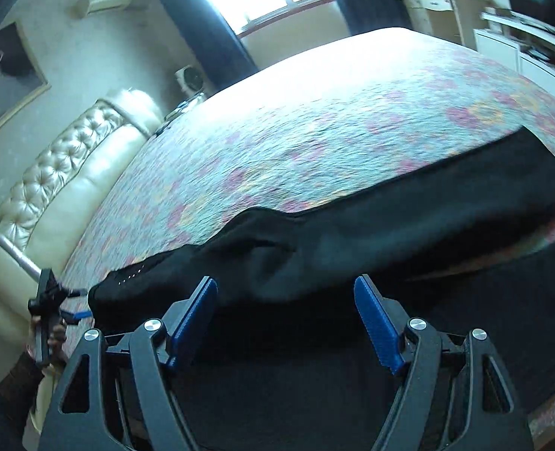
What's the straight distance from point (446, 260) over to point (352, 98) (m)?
The distance is about 0.381 meters.
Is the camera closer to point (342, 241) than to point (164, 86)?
Yes.
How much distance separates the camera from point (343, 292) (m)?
0.188 meters.
